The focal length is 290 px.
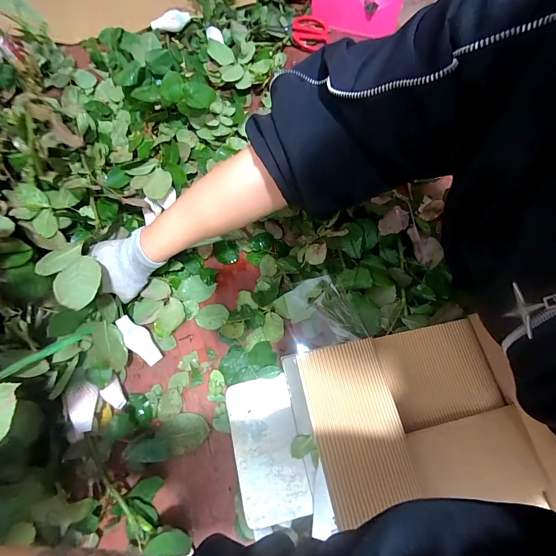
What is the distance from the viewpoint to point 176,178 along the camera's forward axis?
484 mm

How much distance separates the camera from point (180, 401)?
429mm

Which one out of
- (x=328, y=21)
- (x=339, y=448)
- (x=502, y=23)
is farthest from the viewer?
(x=328, y=21)

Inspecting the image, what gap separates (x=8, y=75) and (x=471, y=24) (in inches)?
22.92

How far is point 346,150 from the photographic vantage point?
246 mm

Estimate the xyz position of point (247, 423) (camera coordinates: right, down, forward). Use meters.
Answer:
(-0.042, 0.202, 0.412)

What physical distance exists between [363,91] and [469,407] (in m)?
0.339

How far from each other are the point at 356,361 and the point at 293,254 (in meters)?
0.249

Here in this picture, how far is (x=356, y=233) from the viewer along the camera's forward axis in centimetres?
39.1

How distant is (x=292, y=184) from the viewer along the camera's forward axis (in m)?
0.270

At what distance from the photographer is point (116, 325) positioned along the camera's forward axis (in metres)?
0.424

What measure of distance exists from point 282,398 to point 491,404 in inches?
9.89

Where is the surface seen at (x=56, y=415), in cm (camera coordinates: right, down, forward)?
(-29.9, 18.6, 39.6)

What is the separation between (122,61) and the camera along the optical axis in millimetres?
597

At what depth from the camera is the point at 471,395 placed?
0.334 meters

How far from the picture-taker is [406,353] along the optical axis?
343 millimetres

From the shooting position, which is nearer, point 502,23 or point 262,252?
point 502,23

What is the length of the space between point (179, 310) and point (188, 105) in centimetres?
34.7

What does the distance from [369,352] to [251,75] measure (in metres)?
0.606

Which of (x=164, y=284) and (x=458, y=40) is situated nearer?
(x=458, y=40)

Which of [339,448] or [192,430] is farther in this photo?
[192,430]

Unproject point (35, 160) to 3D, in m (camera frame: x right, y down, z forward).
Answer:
(-0.368, -0.178, 0.434)

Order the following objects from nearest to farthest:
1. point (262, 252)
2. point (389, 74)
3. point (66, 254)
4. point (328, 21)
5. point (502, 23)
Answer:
point (502, 23)
point (389, 74)
point (66, 254)
point (262, 252)
point (328, 21)
